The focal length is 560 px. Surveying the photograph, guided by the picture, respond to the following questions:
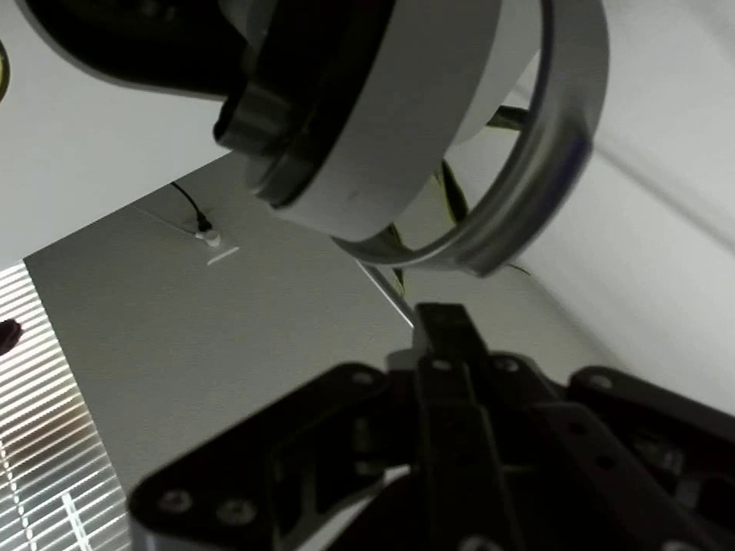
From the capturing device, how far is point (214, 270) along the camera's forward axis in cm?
107.1

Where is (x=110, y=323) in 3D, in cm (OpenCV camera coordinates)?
(-48.2, 9.0, 103.4)

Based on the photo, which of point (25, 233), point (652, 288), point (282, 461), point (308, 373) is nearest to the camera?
point (282, 461)

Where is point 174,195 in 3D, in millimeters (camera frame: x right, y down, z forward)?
(-391, -162, 1121)

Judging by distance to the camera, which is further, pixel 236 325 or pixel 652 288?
pixel 236 325

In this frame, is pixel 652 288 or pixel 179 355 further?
pixel 179 355

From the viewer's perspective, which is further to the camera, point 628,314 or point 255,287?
point 255,287

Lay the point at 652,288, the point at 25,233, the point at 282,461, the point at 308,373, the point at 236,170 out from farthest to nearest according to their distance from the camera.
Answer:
the point at 236,170 > the point at 308,373 > the point at 652,288 > the point at 25,233 > the point at 282,461

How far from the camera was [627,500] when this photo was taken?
0.260 feet

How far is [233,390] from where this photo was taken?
99.5 cm

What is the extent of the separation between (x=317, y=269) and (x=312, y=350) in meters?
0.157

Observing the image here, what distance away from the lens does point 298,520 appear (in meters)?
0.099

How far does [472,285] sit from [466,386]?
3.096 ft

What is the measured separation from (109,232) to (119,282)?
113mm

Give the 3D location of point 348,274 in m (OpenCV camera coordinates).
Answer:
(-0.037, -0.002, 1.077)

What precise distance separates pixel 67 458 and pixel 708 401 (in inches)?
41.86

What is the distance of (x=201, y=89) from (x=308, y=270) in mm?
840

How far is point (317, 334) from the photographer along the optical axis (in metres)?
1.037

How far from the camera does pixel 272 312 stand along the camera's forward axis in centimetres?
104.7

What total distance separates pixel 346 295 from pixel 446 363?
3.071 ft

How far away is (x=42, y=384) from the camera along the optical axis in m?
1.043

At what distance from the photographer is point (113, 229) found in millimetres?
1101

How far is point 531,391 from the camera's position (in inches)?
4.67
